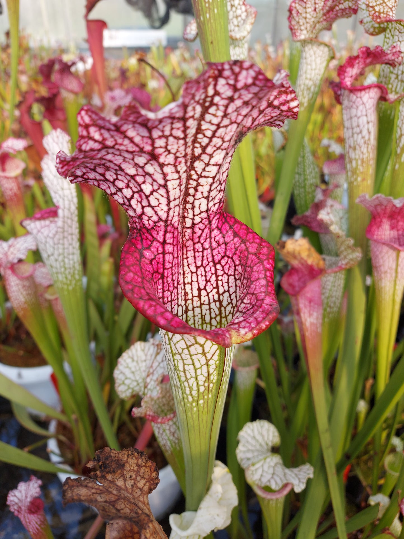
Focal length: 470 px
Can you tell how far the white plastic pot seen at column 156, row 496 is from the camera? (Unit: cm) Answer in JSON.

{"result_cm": 43.3}

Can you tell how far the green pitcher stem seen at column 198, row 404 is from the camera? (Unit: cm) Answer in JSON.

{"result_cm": 23.3}

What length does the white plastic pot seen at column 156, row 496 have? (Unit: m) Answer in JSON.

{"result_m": 0.133}

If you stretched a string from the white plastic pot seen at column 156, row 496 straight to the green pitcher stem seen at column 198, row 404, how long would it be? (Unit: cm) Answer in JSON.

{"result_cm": 24.9}

